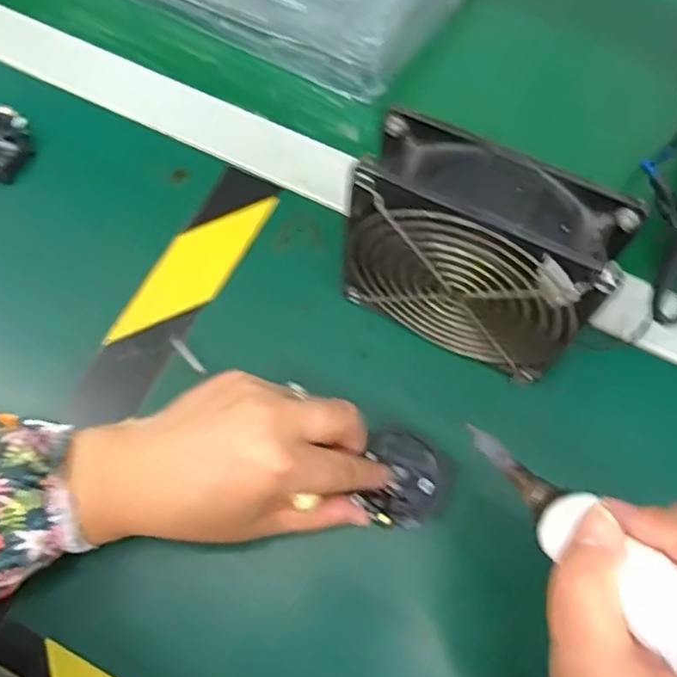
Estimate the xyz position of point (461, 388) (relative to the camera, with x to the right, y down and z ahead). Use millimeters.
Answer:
(80, 33, 413)

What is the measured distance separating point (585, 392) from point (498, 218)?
6.75 inches

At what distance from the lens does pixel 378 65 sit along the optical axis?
0.437 m

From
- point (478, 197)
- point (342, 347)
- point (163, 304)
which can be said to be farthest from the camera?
point (342, 347)

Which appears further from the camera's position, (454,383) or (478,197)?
(454,383)

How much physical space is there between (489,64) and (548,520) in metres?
0.580

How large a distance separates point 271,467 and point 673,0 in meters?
0.589

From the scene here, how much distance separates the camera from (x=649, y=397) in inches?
14.65

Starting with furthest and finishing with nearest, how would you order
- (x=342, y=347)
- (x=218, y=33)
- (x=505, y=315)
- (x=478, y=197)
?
(x=218, y=33)
(x=342, y=347)
(x=505, y=315)
(x=478, y=197)

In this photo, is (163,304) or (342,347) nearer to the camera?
(163,304)

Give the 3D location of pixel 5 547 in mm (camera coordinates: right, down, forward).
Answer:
(-144, 91, 270)

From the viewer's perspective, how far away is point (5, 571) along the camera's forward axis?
0.282 meters

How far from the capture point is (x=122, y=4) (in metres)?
0.517

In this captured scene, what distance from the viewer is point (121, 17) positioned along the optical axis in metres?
0.531

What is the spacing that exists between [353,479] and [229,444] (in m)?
0.064

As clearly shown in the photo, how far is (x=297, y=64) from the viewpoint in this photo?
1.530 ft

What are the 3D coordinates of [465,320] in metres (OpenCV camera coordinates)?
(0.065, -0.009, 0.326)

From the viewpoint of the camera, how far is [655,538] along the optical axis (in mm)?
196

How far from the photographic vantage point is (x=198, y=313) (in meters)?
0.375

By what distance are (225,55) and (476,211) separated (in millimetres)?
315

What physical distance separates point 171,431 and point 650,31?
589 millimetres

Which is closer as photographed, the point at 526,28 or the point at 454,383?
the point at 454,383

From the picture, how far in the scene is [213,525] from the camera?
287mm
